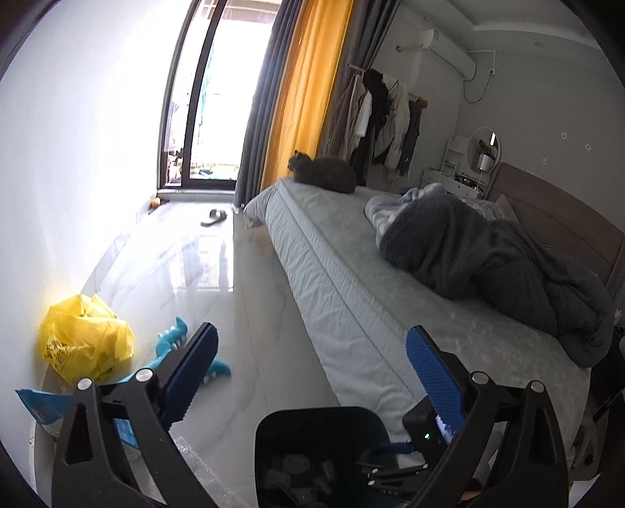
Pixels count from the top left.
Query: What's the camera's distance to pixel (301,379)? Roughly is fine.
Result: It's about 0.70 m away.
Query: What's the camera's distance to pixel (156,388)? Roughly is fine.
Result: It's about 0.06 m away.
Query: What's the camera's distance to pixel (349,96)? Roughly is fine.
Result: It's about 1.49 m away.
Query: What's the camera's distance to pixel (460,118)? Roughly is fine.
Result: It's about 2.11 m away.
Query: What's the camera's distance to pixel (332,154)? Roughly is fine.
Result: It's about 1.70 m away.
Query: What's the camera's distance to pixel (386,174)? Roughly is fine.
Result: It's about 2.21 m away.
